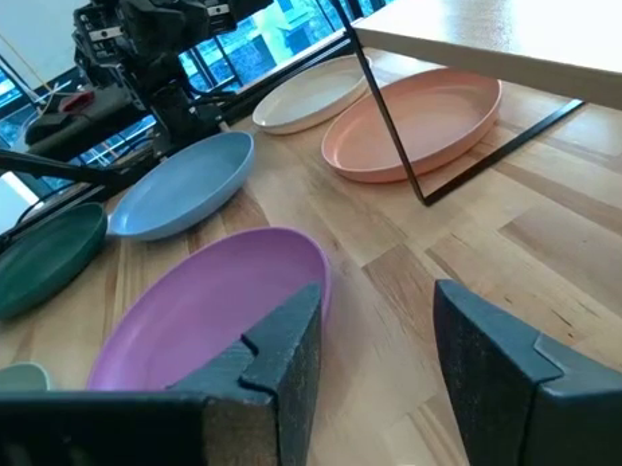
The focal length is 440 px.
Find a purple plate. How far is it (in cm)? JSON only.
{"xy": [235, 280], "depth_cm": 37.1}
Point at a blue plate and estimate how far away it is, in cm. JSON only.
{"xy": [184, 190], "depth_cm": 56.9}
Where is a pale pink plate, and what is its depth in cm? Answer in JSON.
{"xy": [443, 101], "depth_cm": 46.8}
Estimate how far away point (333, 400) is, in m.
0.254
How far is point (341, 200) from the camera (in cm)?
41.0
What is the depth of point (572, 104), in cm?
37.2
